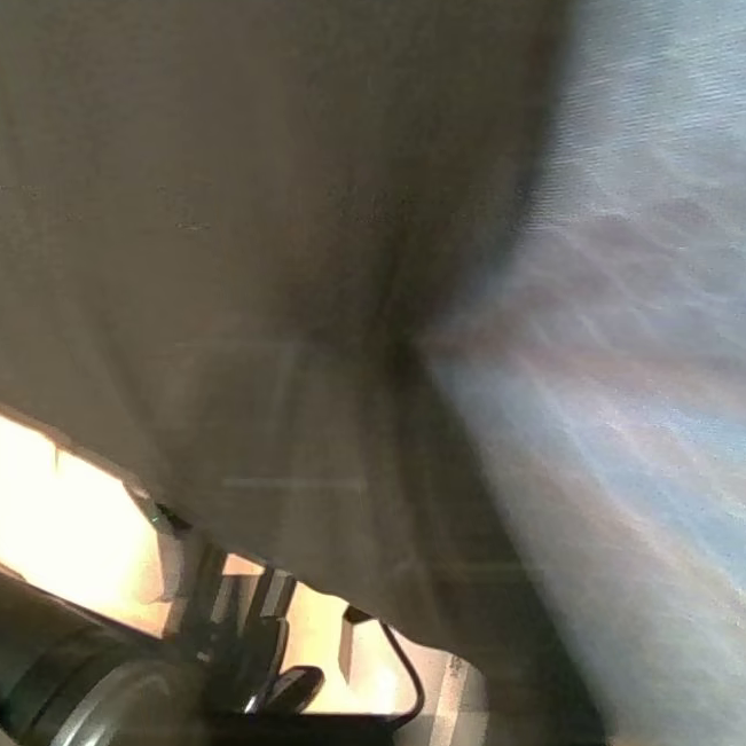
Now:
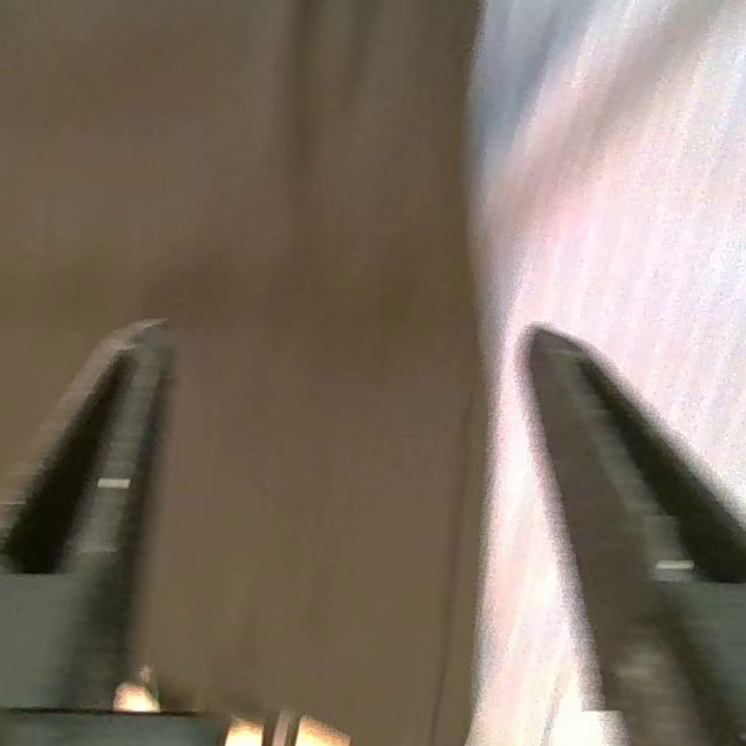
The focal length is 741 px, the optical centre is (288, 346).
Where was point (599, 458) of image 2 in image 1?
on the gripper
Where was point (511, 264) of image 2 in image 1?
out of view
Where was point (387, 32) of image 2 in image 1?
out of view
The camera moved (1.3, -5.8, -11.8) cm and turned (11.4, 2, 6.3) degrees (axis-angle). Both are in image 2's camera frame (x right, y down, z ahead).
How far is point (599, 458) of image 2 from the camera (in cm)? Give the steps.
Same point in image 1: it moves with the camera, so can't triangulate
Depth ≈ 9.3 cm
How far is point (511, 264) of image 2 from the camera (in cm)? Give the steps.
Same point in image 1: out of view, so can't triangulate
Depth ≈ 18.2 cm
